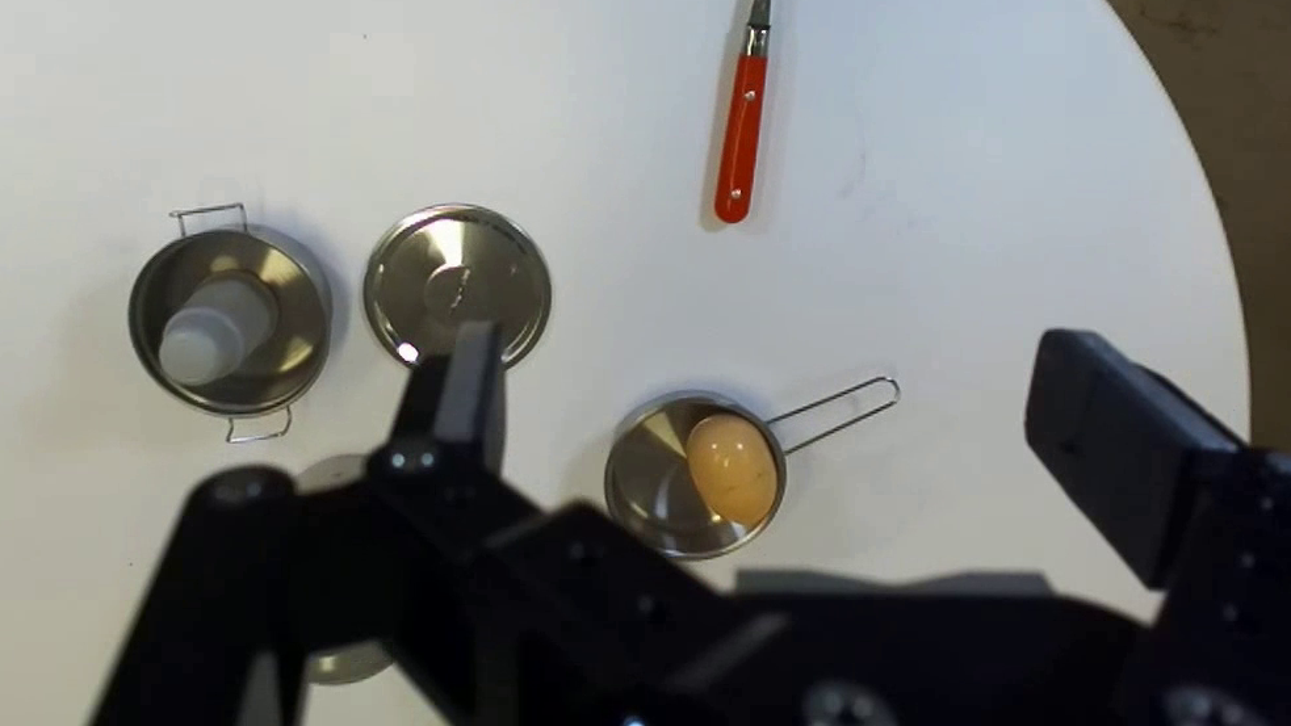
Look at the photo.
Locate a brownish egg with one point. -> x=733, y=471
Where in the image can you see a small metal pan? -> x=649, y=475
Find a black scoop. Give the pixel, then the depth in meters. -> I can't see the black scoop here.
